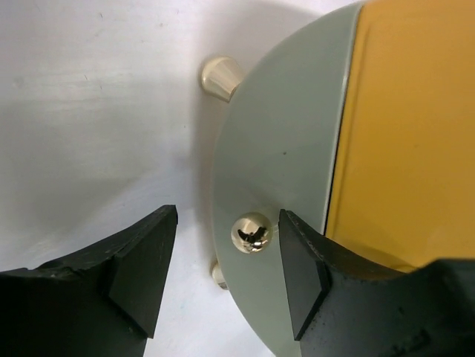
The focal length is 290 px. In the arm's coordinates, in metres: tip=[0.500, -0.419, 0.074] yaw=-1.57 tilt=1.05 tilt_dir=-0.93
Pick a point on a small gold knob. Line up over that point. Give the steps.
Small gold knob: at (251, 232)
Going straight down, the gripper lands at: (160, 192)
Error right in the picture ≈ 0.002 m
Error up in the picture ≈ -0.008 m
Picture right, in the arm's axes = (cos(yaw), sin(yaw)) = (cos(-1.57), sin(-1.57)) = (0.001, -1.000)
Picture up, in the arm's axes = (-sin(yaw), cos(yaw)) = (1.000, 0.001)
Move = error right · picture right + error up · picture up = 0.002 · (0.001, -1.000) + (-0.008) · (1.000, 0.001) = (-0.008, -0.002) m
New position = tip + move = (0.500, -0.419) + (-0.008, -0.002) = (0.492, -0.421) m
Distance to move = √((-0.008)² + (-0.002)²) = 0.008 m
Lined up to begin with (within 0.02 m)? 0.008 < 0.02, so yes
